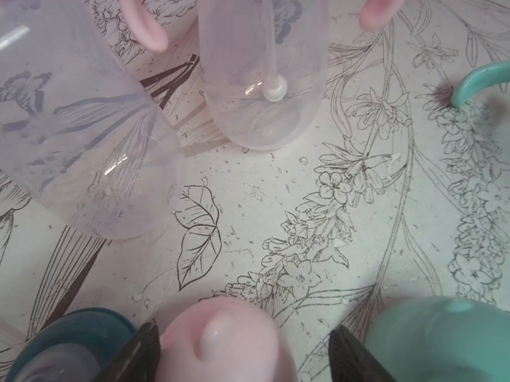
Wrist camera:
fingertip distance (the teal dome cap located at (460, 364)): 0.074 m
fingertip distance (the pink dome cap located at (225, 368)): 0.013 m
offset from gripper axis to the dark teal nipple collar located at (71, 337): left 0.083 m and down 0.022 m
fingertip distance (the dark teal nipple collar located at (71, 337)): 0.087 m
